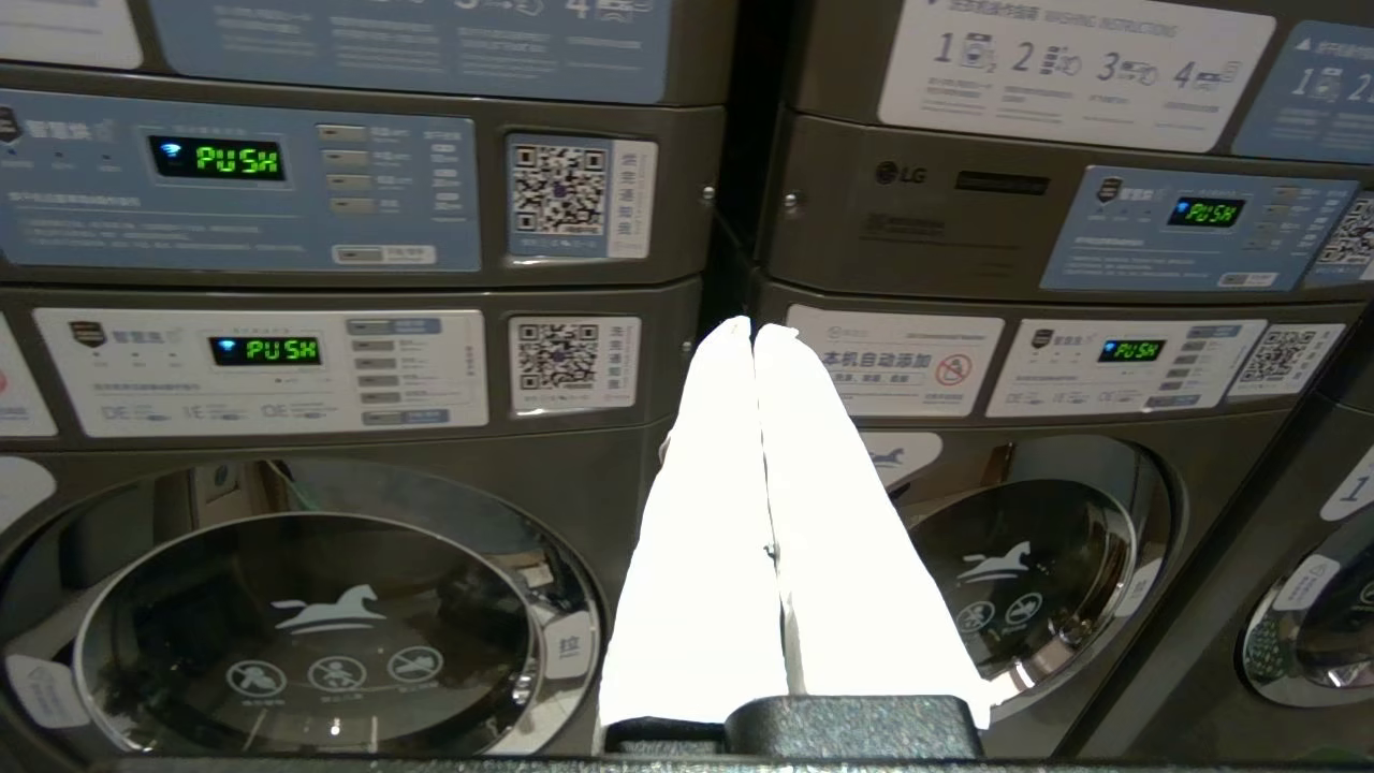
1. If this image were a map with north pointing up, which of the QR sticker @ (x=560, y=173) or the square code sticker @ (x=574, y=352) would lie further north?
the QR sticker
2. Using the usual image convention with the origin at the top-left corner, which has a smaller row index: the QR sticker @ (x=560, y=173) or the square code sticker @ (x=574, y=352)?
the QR sticker
